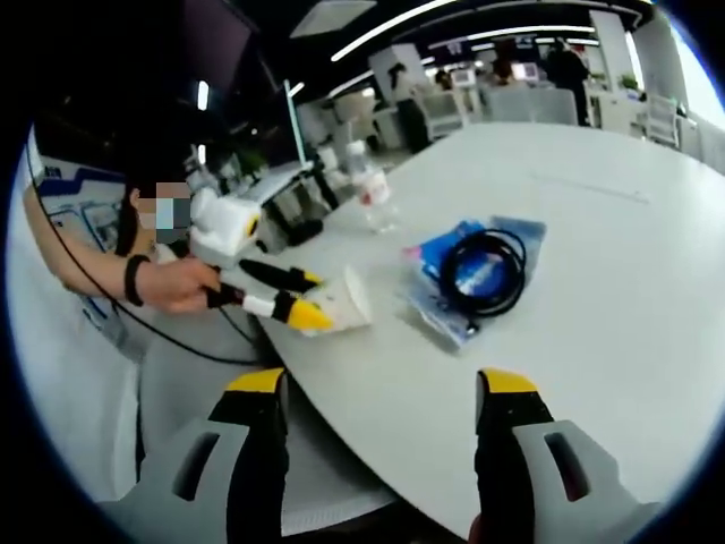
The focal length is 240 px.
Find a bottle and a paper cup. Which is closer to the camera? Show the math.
Bottle: pixel (368, 178), depth ≈ 38.4 cm
Paper cup: pixel (341, 297), depth ≈ 25.3 cm
Compare the depths: 25.3 < 38.4
Closer: paper cup
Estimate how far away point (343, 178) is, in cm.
161.1
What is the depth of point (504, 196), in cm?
39.5
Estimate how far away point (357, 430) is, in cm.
19.3
